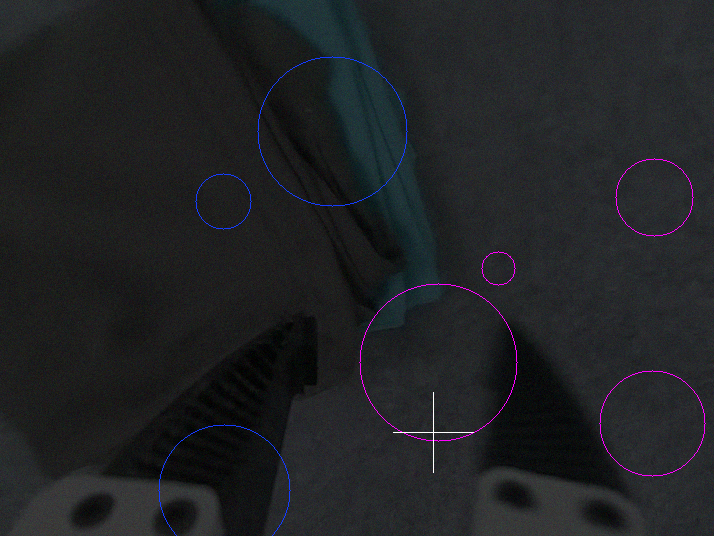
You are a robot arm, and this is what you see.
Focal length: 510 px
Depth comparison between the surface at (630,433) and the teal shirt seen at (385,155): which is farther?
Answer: the surface at (630,433)
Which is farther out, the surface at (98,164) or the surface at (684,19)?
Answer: the surface at (684,19)
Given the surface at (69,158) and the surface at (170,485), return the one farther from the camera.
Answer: the surface at (69,158)
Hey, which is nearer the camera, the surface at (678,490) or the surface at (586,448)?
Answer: the surface at (586,448)
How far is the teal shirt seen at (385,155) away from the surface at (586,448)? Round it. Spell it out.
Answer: thirteen centimetres
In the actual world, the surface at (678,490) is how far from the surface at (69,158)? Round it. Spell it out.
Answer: thirty centimetres
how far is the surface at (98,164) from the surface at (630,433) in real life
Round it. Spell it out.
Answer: twenty-five centimetres
